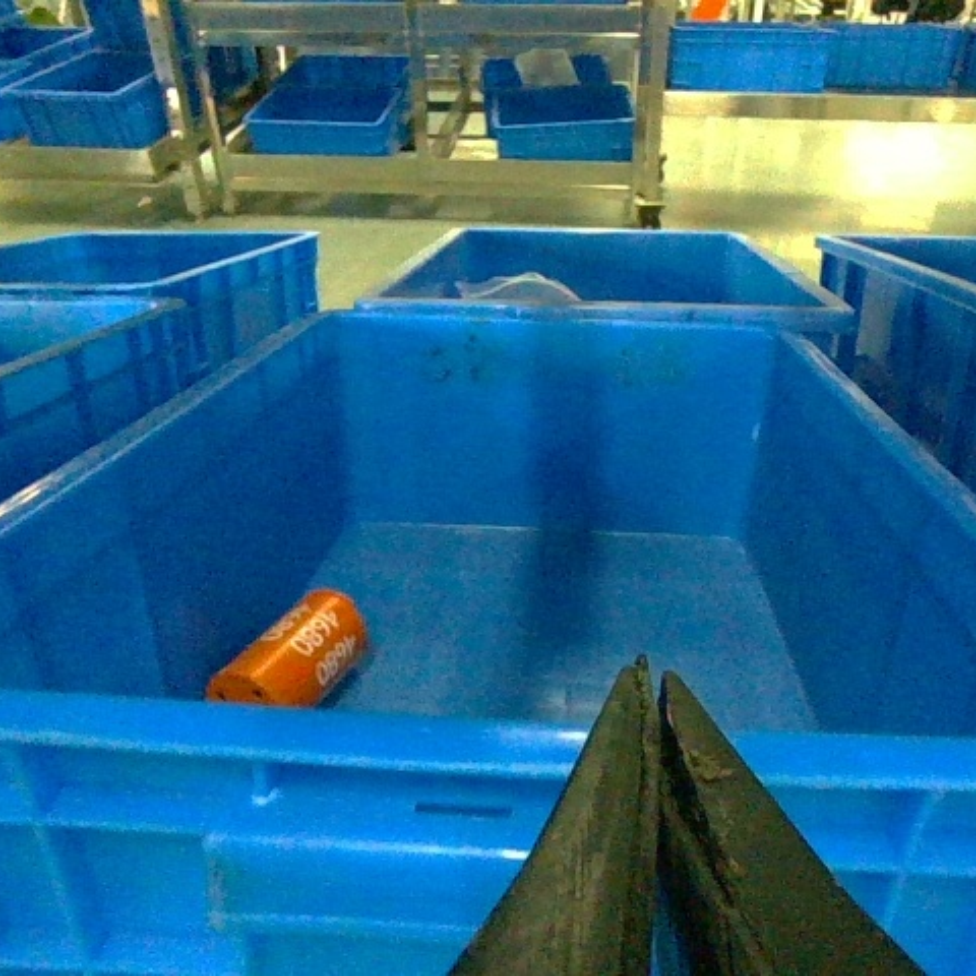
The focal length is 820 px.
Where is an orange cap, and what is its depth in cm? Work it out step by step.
Pixel: (289, 647)
Endpoints: (265, 633), (322, 699)
Apparent size = sqrt((322 - 265)^2 + (699 - 633)^2) = 87 px
Real size: about 4.5 cm
Depth = focal length * real size / apparent size = 820 * 4.5 / 87 = 42.4 cm
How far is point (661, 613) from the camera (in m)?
0.512
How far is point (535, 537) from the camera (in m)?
0.595
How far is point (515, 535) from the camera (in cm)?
59.7
